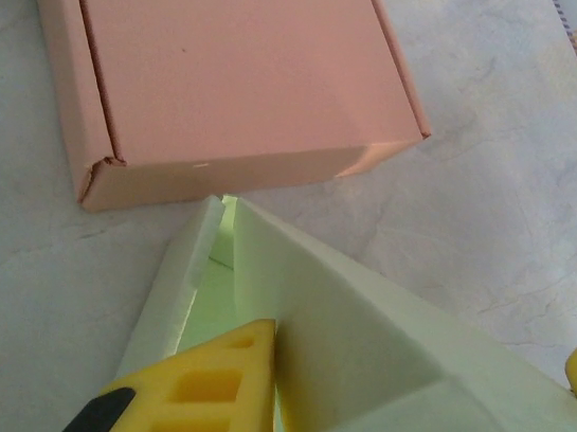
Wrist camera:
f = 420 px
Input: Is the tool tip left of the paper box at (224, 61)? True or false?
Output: False
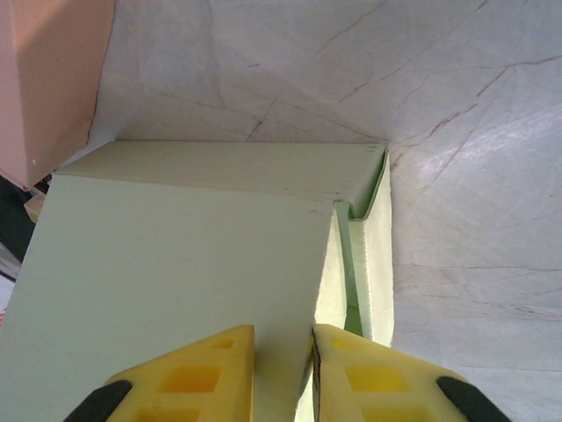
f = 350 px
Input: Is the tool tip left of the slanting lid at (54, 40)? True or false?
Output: False
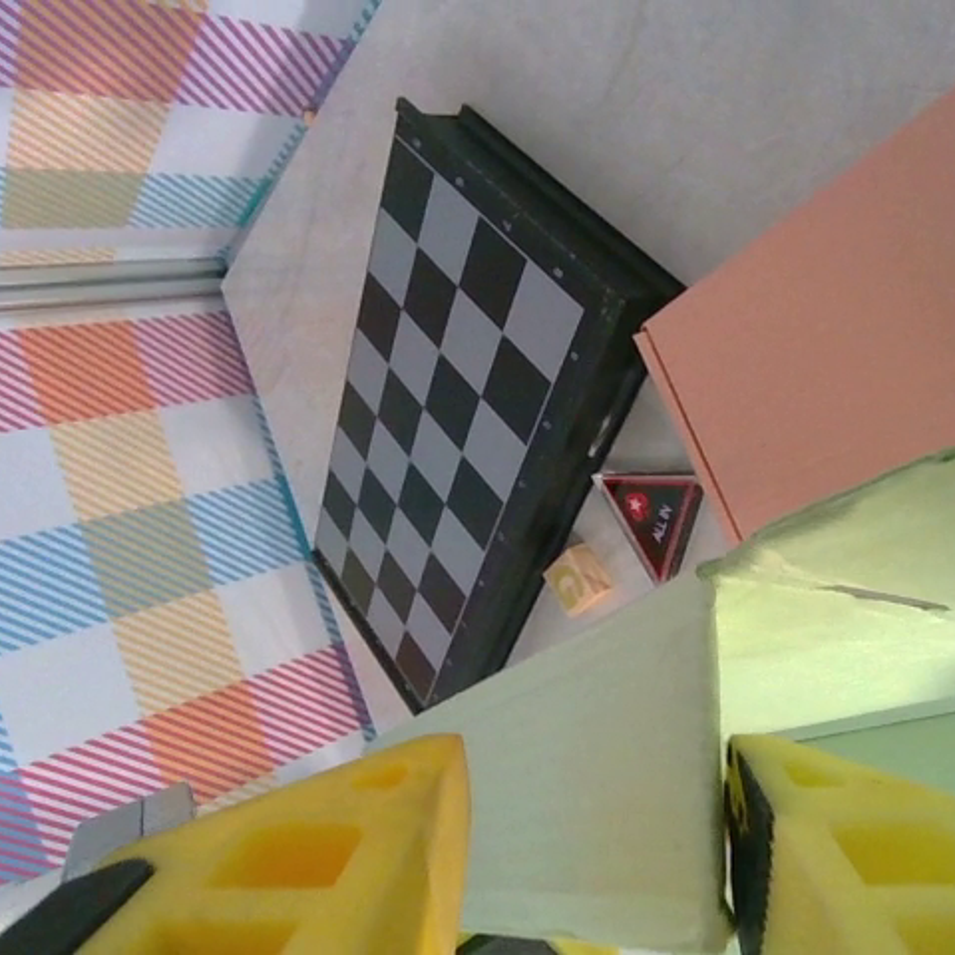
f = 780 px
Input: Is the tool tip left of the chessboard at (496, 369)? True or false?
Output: False
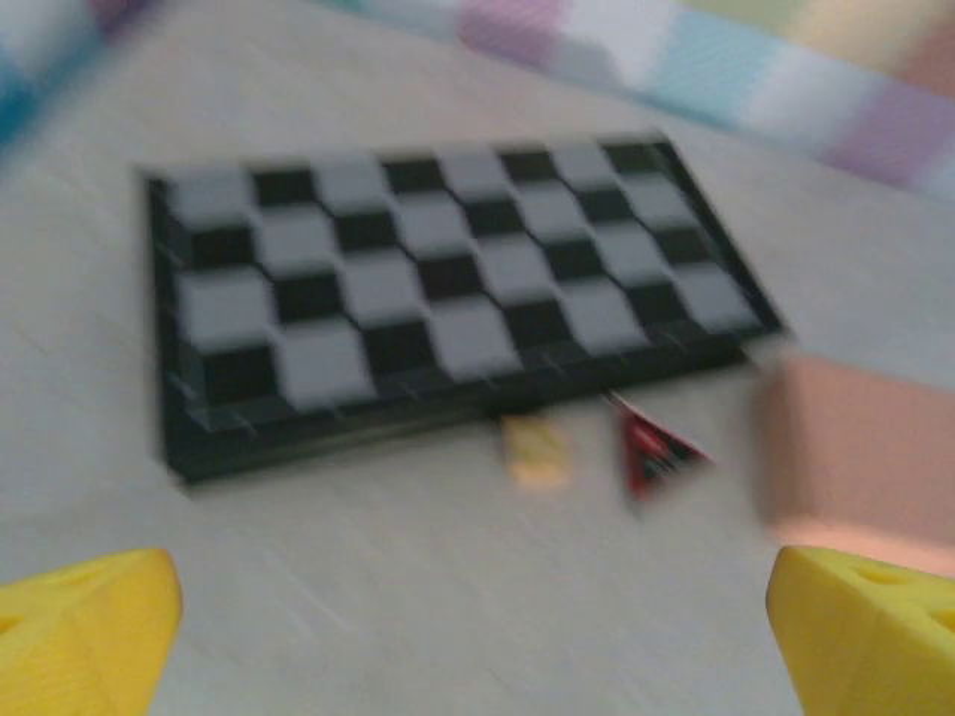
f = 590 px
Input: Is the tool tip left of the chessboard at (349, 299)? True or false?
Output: False
